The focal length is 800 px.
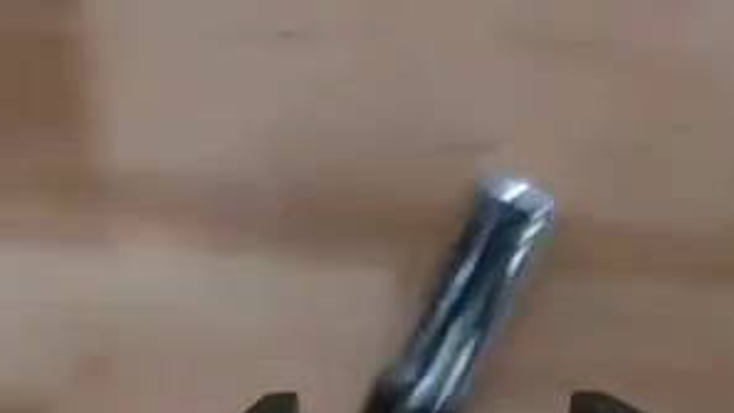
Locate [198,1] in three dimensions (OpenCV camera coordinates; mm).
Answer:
(-27, -32, 132)

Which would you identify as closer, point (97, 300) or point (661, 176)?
point (661, 176)

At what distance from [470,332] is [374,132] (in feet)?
0.116

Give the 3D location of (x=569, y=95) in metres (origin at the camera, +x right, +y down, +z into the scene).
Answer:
(0.030, -0.016, 0.122)

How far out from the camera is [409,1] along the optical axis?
0.125 metres

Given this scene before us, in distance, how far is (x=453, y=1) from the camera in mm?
123

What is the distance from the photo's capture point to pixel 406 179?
130mm

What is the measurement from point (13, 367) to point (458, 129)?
0.099 m

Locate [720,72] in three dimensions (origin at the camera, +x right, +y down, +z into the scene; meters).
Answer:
(0.050, -0.019, 0.117)

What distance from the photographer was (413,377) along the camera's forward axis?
13.2 cm

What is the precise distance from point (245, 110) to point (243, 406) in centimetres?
5.4

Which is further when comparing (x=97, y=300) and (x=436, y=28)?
(x=97, y=300)

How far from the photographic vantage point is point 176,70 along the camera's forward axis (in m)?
0.136

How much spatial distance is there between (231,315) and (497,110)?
0.059 m

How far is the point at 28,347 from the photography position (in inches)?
6.09

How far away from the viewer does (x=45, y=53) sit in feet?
0.460

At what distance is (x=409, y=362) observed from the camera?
0.436 ft

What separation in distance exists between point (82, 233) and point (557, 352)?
86 mm

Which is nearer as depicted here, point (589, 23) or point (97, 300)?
point (589, 23)

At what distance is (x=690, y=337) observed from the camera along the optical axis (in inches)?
4.92

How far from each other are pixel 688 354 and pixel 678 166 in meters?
0.030
